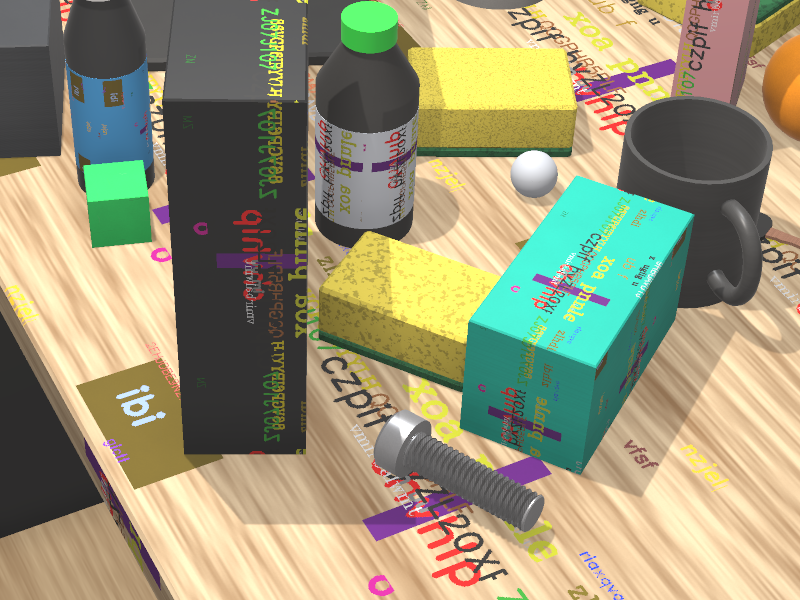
> Can you measure the block @ <117, 203> to the sponge @ <403, 307>, in metres? Number only.
0.179
> what depth is the sponge @ <403, 307> at
(Unit: metres) Number only.
0.924
> Give me the depth of the surface at <268, 42>. (Unit: metres) Number only.
0.785
> What's farther from the viewpoint: the block @ <117, 203> or the surface at <493, 474>?
block @ <117, 203>
